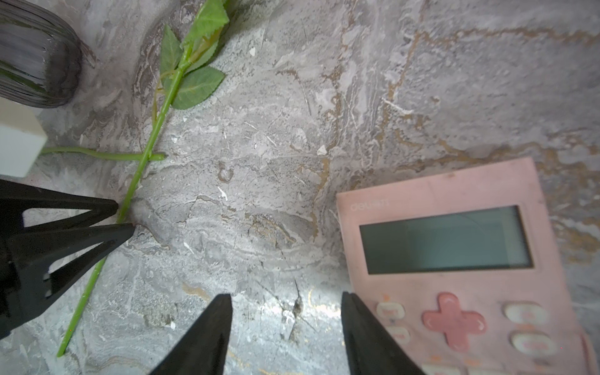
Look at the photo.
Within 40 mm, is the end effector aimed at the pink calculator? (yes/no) no
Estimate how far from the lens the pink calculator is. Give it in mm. Around 91 mm.
